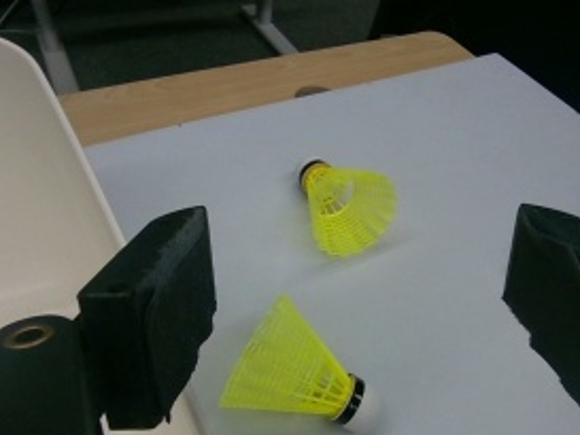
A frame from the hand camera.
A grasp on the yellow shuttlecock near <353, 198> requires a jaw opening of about 6.0 centimetres.
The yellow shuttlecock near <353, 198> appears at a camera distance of 33.1 centimetres.
